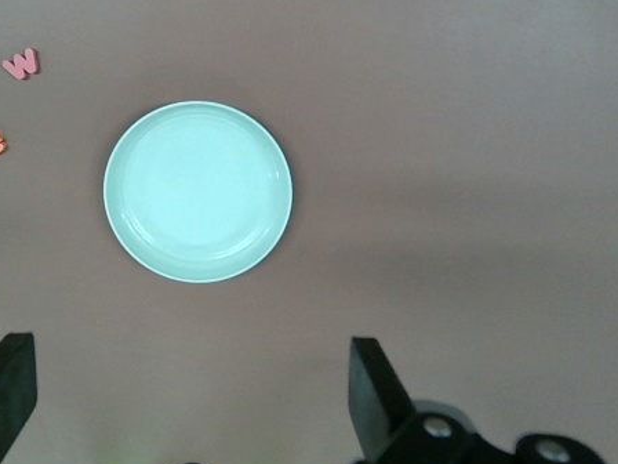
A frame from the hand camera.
Taken left-right from the claw, the round mid-blue plate at (196, 180) is located 0.9in left.
The round mid-blue plate at (196, 180) lies ahead of the gripper tips, along the gripper axis, by 16.3in.
